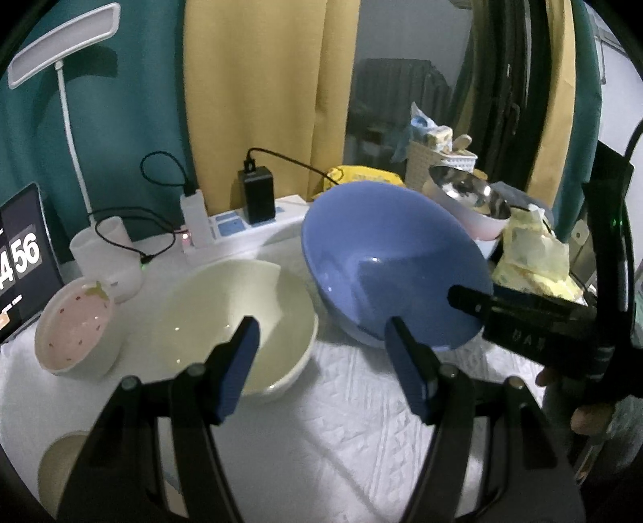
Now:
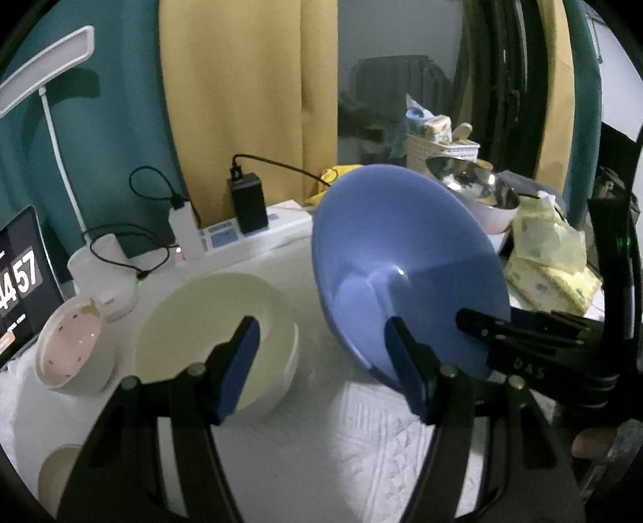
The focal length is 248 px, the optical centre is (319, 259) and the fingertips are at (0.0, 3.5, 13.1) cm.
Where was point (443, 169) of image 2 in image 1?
[444, 177]
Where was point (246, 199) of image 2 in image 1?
[255, 191]
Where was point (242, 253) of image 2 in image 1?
[249, 243]
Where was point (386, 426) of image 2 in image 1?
[388, 407]
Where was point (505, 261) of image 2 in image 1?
[493, 266]
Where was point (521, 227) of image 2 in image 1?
[511, 236]
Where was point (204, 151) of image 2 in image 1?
[218, 142]
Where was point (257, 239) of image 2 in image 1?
[264, 231]
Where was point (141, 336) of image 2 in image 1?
[147, 321]
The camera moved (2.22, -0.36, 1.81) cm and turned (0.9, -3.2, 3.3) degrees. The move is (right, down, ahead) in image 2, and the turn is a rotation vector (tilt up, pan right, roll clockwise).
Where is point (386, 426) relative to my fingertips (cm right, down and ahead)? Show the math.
Match in image 1: (388, 407)
Lens distortion: significant, but it mostly cancels in the depth
With the camera's turn undone = (388, 407) rotated by (-0.9, 3.2, -3.3) degrees = (413, 410)
Disparity in x = 413 - 386 = 27 px
Pixels from centre = 413 - 319 = 94 px
Depth = (focal length * move right - pixels from centre * move ahead) / disparity = (248 * 2.22 - 94 * 1.81) / 27 = (550.56 - 170.14) / 27 = 380.42 / 27 = 14.1 cm
Right of the camera ≈ 4.7 cm
Down from the camera ≈ 11.8 cm
Offset = (right, down, depth) - fingertips = (4.7, 11.8, 14.1) - (0.0, 3.5, 13.1) = (4.7, 8.3, 1.0) cm
Between the fingers? no
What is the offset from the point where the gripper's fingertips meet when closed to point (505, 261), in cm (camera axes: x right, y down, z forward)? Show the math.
Match in image 1: (493, 266)
Lens distortion: too large to triangulate
Depth ≈ 24.8 cm
Right of the camera ≈ 23.5 cm
Down from the camera ≈ 0.2 cm
Offset = (right, down, depth) - fingertips = (23.5, 0.2, 24.8) - (0.0, 3.5, 13.1) = (23.5, -3.3, 11.7) cm
Between the fingers? no
